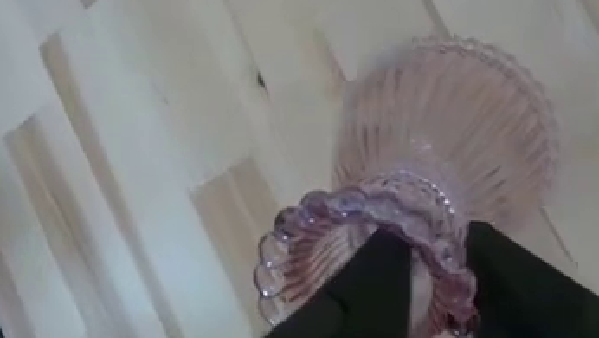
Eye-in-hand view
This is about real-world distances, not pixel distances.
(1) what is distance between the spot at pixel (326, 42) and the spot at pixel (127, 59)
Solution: About 9.7 cm
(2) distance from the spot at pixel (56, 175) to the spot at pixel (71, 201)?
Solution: About 1.5 cm
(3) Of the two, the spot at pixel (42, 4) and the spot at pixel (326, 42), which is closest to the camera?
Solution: The spot at pixel (326, 42)
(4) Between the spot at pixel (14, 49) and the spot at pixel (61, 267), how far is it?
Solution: About 10.8 cm
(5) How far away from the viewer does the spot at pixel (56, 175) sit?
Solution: About 28.9 cm
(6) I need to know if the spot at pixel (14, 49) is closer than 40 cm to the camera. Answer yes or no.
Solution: Yes
